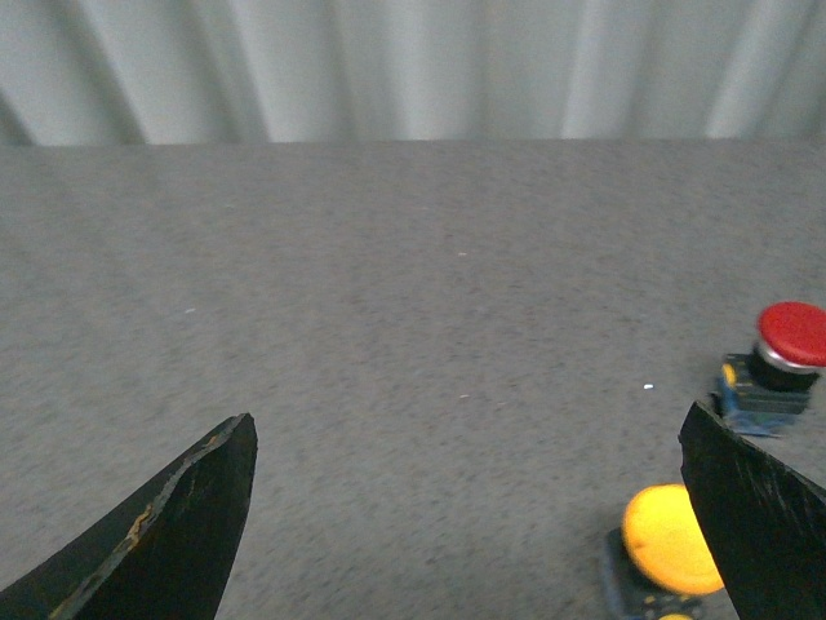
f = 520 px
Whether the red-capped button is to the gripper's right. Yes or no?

Yes

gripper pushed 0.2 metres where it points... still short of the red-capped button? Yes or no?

No

